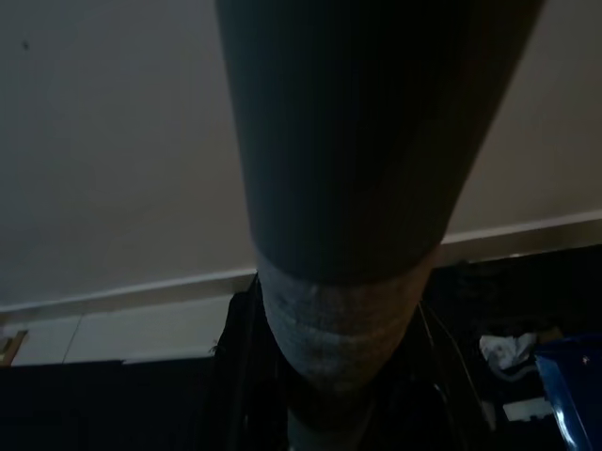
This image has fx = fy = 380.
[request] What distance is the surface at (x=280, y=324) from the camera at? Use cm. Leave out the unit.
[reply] 6.1
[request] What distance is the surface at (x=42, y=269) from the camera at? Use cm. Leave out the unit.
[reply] 85.8
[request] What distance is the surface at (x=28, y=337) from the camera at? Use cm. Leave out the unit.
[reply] 106.9
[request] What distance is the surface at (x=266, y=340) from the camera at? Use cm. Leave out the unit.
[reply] 6.5
